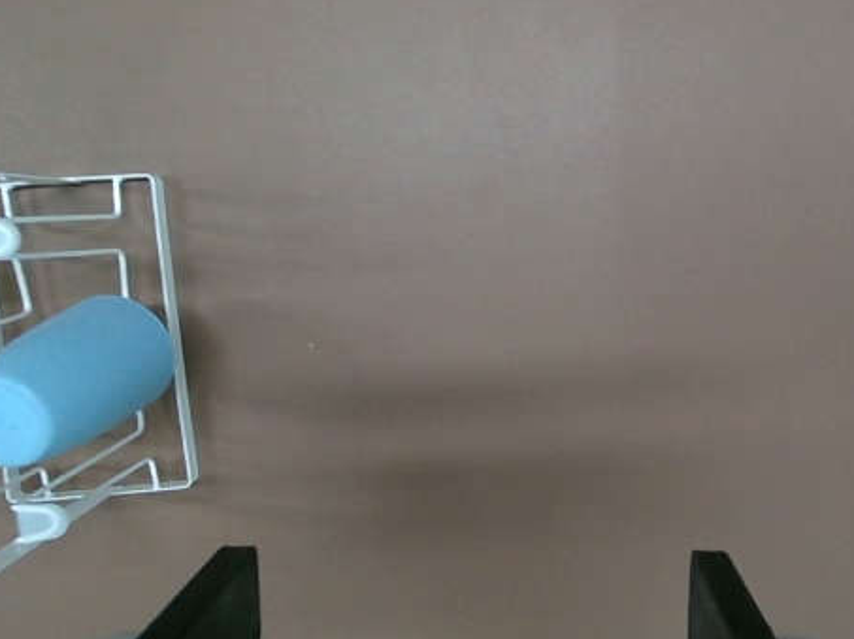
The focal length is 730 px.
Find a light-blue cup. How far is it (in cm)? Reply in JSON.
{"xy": [97, 362], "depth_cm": 41.1}
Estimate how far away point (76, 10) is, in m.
0.501
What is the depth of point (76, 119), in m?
0.508
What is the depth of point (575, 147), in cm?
52.1
